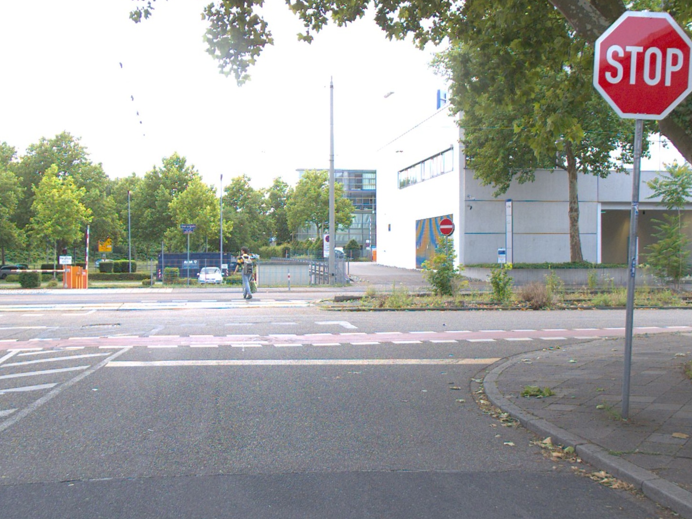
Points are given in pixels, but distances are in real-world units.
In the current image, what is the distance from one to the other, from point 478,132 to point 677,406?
3111 centimetres

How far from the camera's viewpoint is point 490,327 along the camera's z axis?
1630cm

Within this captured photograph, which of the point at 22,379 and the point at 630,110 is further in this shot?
the point at 22,379

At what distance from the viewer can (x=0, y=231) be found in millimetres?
77784

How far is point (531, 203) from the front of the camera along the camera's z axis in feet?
153

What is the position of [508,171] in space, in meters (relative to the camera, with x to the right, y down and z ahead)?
(7.89, -4.08, 37.76)

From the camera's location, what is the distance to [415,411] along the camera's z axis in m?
7.94

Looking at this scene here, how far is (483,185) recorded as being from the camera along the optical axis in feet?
126

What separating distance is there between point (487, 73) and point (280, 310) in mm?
11933

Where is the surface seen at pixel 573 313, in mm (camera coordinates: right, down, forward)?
(5844, 1332, 19968)

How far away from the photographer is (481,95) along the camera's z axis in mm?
11553

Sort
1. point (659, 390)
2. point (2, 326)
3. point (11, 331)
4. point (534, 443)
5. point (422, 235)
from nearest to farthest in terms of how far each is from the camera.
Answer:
point (534, 443) < point (659, 390) < point (11, 331) < point (2, 326) < point (422, 235)

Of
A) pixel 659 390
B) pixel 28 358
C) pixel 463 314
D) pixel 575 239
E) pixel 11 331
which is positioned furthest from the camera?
pixel 575 239

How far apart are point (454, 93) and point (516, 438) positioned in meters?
6.11

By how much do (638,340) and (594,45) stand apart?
782 cm

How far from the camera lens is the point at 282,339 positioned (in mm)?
14128

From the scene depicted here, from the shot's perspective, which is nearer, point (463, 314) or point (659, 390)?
point (659, 390)

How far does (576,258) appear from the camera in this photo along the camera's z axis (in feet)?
135

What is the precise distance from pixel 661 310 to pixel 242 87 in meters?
13.7

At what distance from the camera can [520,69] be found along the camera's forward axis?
11.4 metres

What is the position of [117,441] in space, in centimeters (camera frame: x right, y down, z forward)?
(-187, 142, 628)

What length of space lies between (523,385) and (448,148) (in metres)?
39.3

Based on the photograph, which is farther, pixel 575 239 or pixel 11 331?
pixel 575 239
